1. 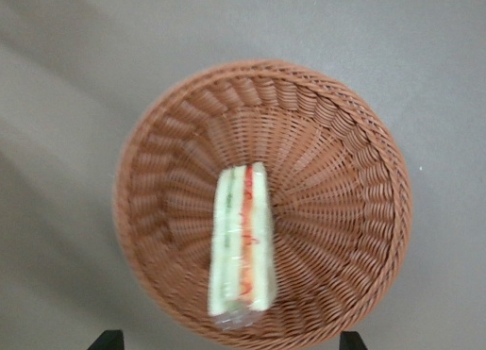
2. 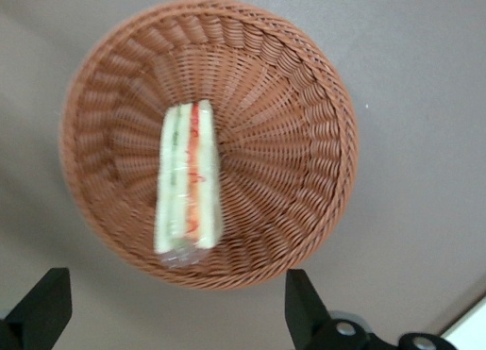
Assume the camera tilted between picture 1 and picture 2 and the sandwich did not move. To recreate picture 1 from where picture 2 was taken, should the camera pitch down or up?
up
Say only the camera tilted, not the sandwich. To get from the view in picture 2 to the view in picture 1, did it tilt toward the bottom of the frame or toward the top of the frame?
toward the top of the frame
